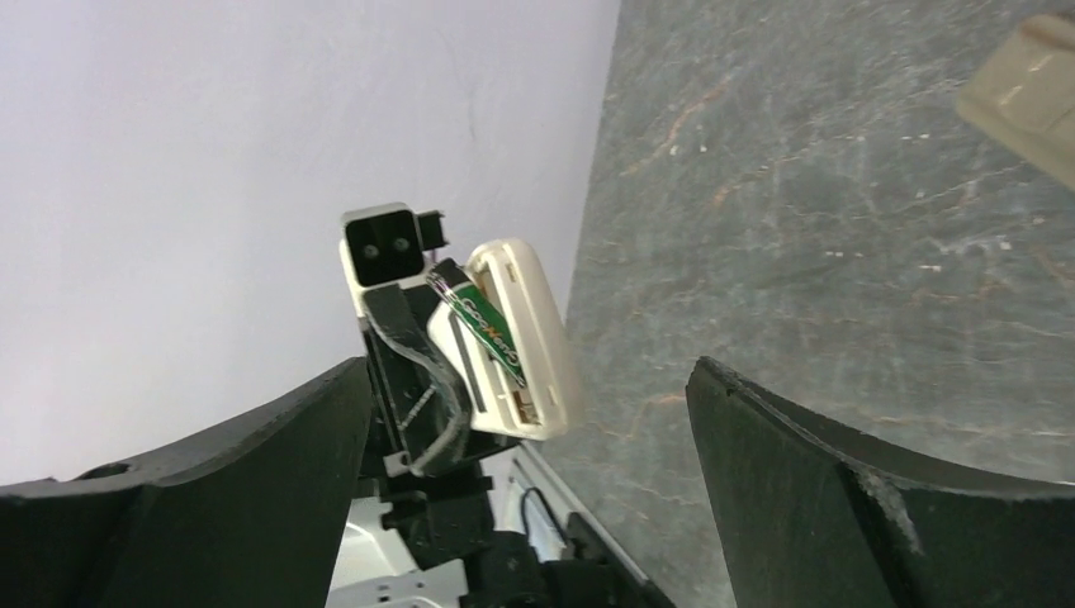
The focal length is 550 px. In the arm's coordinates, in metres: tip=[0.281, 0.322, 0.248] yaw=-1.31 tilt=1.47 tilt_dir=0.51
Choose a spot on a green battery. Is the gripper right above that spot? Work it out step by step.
Green battery: pixel (468, 309)
Spot straight below the gripper: (528, 367)
Offset right in the image ≈ -0.006 m
Offset up in the image ≈ 0.017 m
Image right, in the arm's axes = (cos(yaw), sin(yaw)) = (cos(-1.31), sin(-1.31)) = (0.258, -0.966)
Image up, in the arm's axes = (-sin(yaw), cos(yaw)) = (0.966, 0.258)
Move = offset right * image right + offset up * image up = -0.006 * (0.258, -0.966) + 0.017 * (0.966, 0.258) = (0.015, 0.010) m
Target = tip + move = (0.281, 0.322) + (0.015, 0.010) = (0.296, 0.332) m
Distance to move = sqrt(0.015^2 + 0.010^2) = 0.018 m
Lined up (within 0.02 m)? 0.018 < 0.02, so yes
